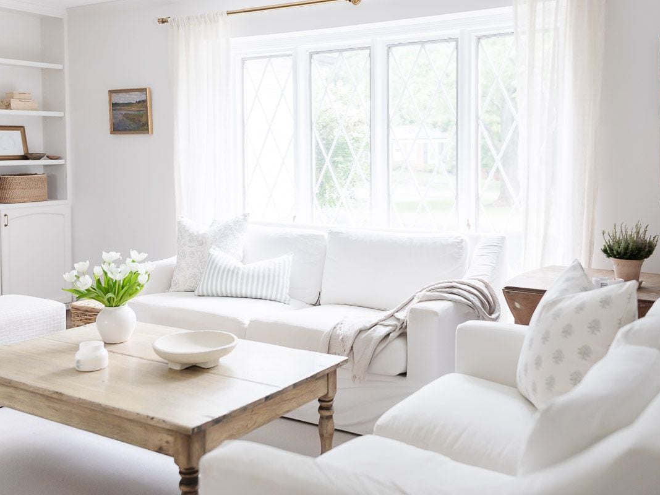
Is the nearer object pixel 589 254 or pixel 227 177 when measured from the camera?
pixel 589 254

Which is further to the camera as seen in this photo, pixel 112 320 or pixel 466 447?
pixel 112 320

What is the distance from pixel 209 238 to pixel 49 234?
203cm

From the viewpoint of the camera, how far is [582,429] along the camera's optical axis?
124 centimetres

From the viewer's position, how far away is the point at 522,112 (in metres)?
3.85

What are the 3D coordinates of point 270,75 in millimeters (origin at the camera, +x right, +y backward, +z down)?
(-409, -4993, -1174)

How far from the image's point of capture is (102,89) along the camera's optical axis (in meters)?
5.64

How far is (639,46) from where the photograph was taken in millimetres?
3586

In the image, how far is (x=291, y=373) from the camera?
104 inches

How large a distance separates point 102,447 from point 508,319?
215 cm

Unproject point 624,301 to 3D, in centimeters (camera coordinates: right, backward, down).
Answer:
(81, -202, 15)

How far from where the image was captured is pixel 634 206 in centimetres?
367

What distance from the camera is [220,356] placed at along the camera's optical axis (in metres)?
2.69

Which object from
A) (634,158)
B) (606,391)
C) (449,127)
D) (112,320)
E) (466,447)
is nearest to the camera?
(606,391)

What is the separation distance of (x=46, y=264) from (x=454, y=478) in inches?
187

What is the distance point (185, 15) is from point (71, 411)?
340 cm

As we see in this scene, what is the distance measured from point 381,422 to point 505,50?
2.67 meters

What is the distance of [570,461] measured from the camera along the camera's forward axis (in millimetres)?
1219

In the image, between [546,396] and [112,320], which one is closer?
[546,396]

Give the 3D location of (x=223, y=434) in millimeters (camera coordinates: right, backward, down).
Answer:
(-334, -2301, 586)

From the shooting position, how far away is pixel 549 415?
127 centimetres

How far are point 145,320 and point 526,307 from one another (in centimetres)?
207

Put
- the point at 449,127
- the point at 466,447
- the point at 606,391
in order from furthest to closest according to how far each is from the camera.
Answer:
the point at 449,127
the point at 466,447
the point at 606,391
